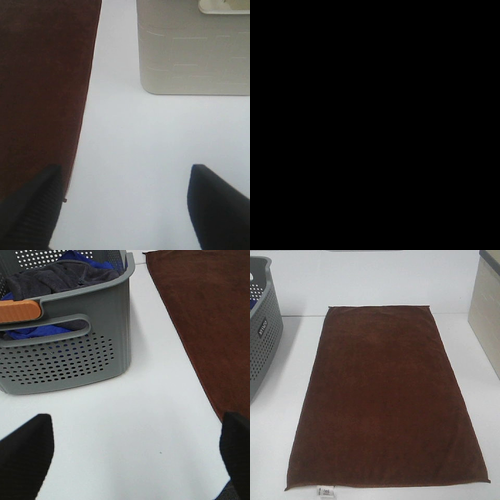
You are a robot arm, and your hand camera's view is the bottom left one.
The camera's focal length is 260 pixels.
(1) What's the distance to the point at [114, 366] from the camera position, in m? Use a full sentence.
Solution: Relative to the camera, the point at [114, 366] sits at a depth of 0.424 m.
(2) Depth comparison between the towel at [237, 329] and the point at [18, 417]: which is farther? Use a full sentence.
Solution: Between the towel at [237, 329] and the point at [18, 417], the greater distance from the camera belongs to the towel at [237, 329].
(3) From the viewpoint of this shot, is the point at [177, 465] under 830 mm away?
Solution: yes
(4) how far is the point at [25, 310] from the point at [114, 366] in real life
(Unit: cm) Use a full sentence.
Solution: Going straight from the point at [114, 366] to the point at [25, 310] covers 17.3 cm.
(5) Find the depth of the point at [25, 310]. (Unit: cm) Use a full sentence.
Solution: The estimated depth of the point at [25, 310] from the camera is 28.9 cm.
